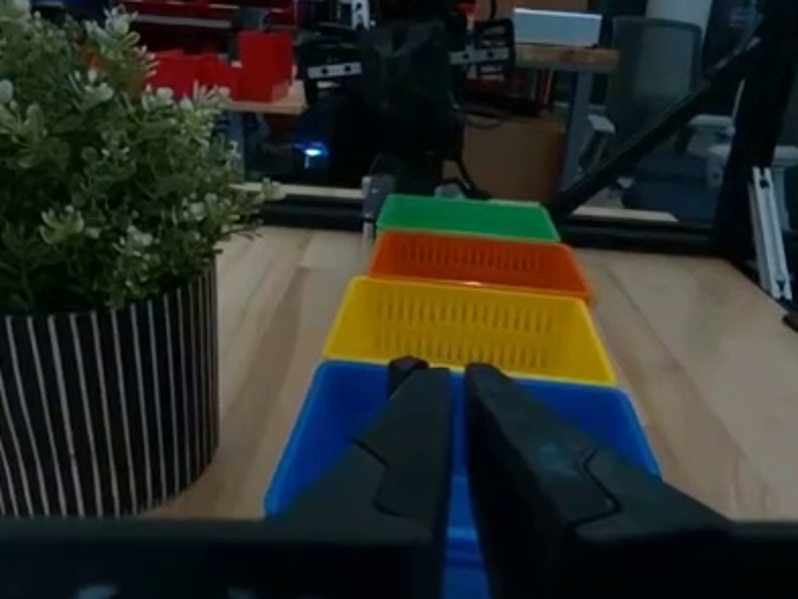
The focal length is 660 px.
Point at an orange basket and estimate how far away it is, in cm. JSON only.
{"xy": [417, 256], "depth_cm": 49.9}
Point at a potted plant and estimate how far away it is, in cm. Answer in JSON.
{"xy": [57, 204], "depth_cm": 25.9}
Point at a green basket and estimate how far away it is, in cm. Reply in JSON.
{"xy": [512, 220], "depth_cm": 58.0}
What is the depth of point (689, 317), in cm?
61.2
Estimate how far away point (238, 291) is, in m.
0.59
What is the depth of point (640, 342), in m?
0.56
